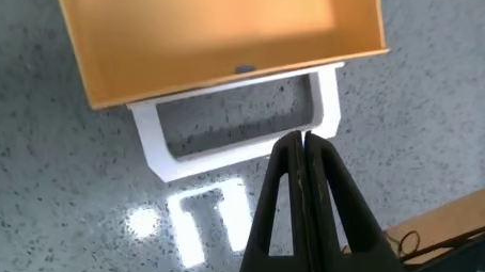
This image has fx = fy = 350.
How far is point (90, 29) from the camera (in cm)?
22.4
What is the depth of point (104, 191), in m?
0.245
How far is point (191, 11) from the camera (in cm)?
24.8
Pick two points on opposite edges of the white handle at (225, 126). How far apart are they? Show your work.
Physical size ≈ 14.5 cm
Edges: (142, 144), (338, 102)
Size in pixels = √((338 − 142)² + (144 − 102)²) = 200 px
